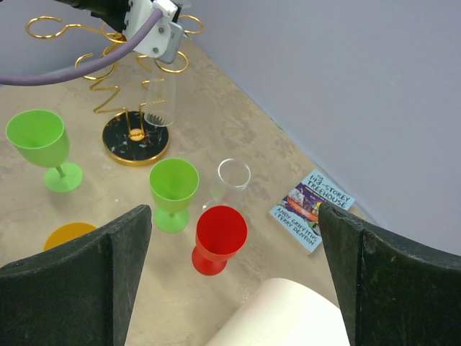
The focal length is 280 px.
- Test item: indicate whether the white cylinder near (285, 313) is located left or right of the gripper. Reply in plain English.
- Easy: right.
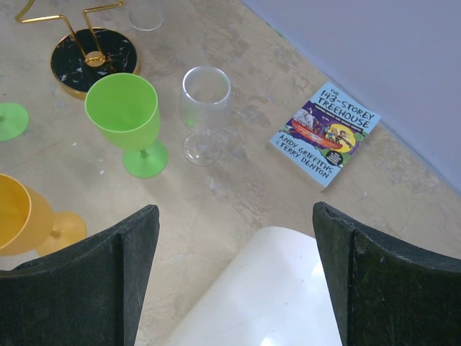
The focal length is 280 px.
- Test item: indicate whether the book near (324, 133) is located left or right of the gripper. Reply in plain English.
- Easy: right.
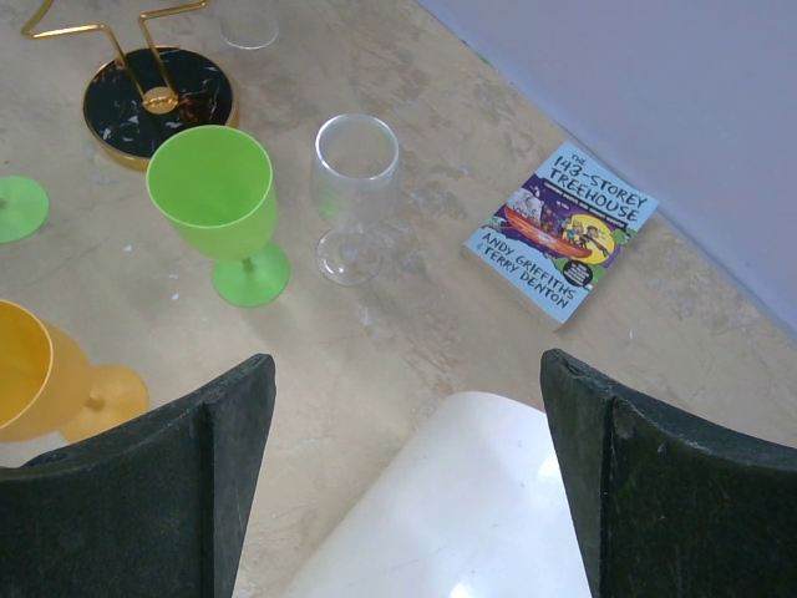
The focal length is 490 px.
- Test item: indicate whether the book near (561, 231) is located left or right of the gripper. Reply in plain English.
- Easy: right.
